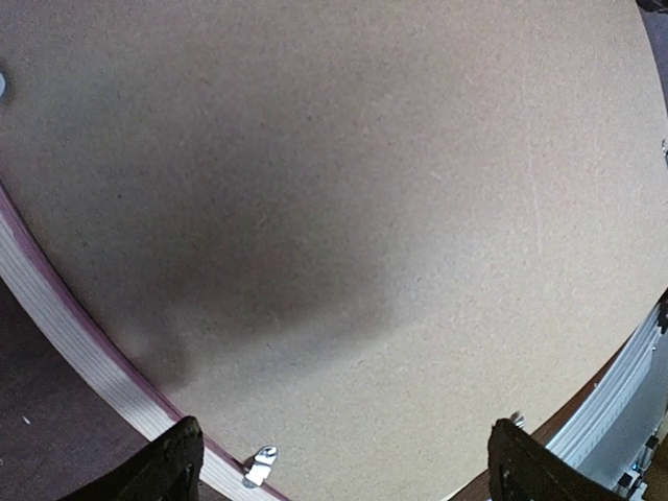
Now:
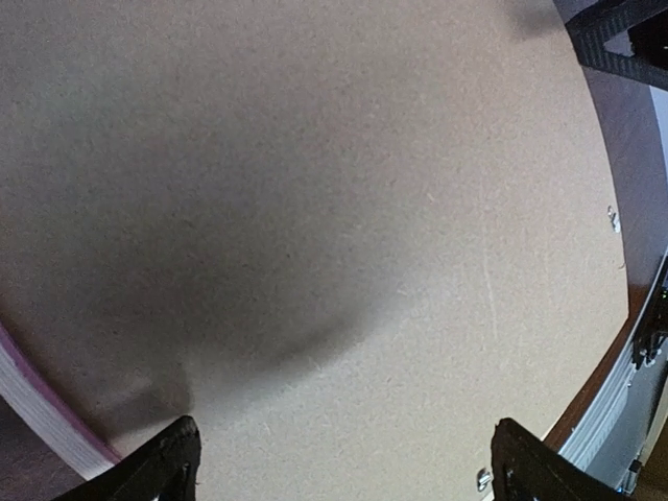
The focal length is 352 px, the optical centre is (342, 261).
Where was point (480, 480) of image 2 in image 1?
hidden
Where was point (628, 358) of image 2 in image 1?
[654, 320]
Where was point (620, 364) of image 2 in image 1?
[645, 325]
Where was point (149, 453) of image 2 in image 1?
on the gripper
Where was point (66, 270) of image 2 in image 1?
[77, 133]
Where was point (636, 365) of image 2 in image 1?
[661, 329]
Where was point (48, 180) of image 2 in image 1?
[69, 53]
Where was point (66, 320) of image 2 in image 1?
[71, 184]
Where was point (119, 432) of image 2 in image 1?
[114, 311]
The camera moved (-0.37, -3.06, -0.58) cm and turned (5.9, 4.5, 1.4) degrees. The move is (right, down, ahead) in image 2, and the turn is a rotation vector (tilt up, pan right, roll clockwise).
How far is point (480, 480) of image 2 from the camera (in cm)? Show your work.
Match in image 1: hidden, so can't triangulate
Depth by eye ≈ 18.6 cm
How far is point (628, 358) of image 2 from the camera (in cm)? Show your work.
Match in image 1: (654, 320)
Lens distortion: too large to triangulate
Depth by eye ≈ 34.0 cm
